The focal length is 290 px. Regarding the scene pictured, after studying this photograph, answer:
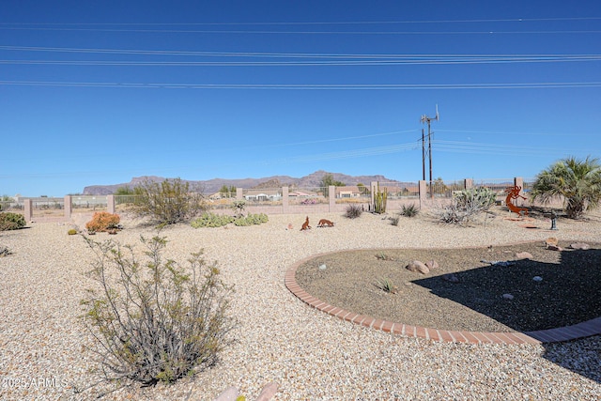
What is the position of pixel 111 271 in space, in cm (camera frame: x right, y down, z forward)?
(-422, 159, 656)

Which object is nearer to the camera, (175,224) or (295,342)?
(295,342)

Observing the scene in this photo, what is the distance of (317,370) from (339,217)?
13564 mm

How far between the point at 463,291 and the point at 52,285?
290 inches

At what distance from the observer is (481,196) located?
12.5 metres

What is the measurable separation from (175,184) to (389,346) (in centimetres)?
1265

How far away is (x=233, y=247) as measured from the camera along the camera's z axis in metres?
8.91

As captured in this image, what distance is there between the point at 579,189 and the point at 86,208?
1164 inches

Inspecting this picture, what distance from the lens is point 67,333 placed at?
359 centimetres

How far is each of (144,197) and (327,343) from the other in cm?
1261

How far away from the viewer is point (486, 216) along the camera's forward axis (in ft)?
42.7

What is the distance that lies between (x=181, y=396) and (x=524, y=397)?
9.09ft

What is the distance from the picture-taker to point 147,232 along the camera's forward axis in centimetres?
1269

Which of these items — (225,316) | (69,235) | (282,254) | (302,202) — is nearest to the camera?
(225,316)

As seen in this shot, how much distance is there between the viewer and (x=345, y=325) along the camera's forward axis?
3656mm

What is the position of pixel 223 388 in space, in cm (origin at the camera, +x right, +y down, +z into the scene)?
(-66, 162, 253)

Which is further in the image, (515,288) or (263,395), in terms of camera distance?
(515,288)

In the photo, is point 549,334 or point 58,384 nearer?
point 58,384

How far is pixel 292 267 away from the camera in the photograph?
648cm

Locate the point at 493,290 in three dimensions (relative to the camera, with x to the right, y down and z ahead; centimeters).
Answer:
(306, 143, 467)

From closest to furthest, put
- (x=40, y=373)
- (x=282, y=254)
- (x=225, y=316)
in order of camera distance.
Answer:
(x=40, y=373) < (x=225, y=316) < (x=282, y=254)

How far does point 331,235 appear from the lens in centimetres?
1082

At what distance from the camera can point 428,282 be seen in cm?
518
